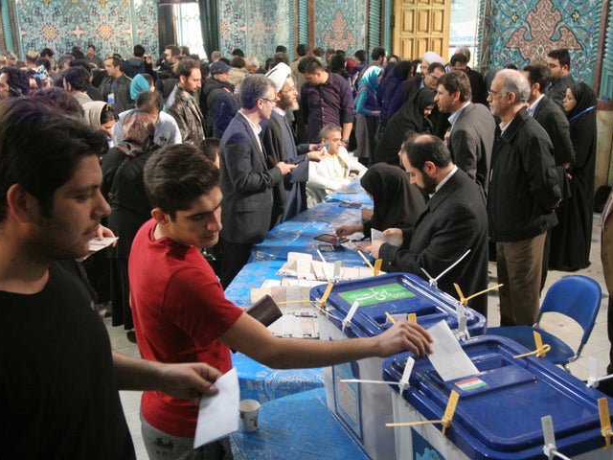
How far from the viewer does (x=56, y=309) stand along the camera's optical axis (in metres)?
1.15

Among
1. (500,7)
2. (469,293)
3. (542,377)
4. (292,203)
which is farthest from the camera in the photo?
(500,7)

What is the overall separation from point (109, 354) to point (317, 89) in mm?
6815

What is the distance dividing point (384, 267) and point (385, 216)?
25.6 inches

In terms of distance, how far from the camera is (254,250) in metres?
4.00

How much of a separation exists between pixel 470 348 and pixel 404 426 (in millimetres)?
297

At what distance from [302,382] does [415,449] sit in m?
0.94

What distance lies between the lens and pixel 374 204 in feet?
13.1

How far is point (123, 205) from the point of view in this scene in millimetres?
3881

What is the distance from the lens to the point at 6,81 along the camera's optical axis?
18.2ft

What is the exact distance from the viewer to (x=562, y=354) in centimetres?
304

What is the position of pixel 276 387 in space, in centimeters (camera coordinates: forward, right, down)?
(240, -12, 65)

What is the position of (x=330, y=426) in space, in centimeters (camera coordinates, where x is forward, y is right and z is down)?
(201, 8, 68)

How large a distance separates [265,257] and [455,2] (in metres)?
12.5

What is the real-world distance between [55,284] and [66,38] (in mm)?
16082

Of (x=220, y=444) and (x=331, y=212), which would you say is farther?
(x=331, y=212)

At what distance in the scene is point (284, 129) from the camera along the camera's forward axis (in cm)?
466

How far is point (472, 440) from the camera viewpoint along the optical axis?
1.26m

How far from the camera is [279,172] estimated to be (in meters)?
4.07

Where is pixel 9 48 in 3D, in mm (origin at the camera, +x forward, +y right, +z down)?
(14900, -7701, -4700)

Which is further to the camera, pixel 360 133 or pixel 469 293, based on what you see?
pixel 360 133

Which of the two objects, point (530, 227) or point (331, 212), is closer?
point (530, 227)

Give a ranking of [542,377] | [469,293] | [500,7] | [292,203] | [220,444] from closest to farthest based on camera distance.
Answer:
[542,377], [220,444], [469,293], [292,203], [500,7]
